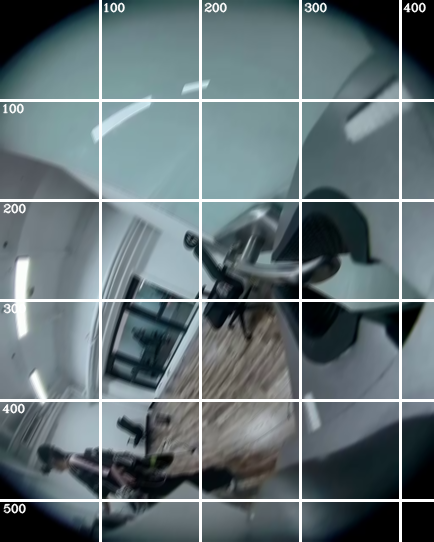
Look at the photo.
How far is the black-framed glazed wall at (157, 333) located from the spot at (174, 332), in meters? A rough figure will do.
0.4 m

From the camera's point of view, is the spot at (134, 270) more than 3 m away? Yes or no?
No

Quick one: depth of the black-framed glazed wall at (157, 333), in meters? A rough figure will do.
2.5 m

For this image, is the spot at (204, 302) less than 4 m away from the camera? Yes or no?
Yes

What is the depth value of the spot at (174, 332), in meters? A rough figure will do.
2.6 m

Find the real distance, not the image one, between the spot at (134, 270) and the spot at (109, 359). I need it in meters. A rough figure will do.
2.4 m

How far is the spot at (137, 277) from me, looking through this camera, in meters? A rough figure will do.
2.2 m

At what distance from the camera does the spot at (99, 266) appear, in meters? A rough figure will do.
1.8 m

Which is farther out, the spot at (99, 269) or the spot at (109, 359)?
The spot at (109, 359)

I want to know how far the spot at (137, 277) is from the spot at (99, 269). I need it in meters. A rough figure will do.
0.7 m

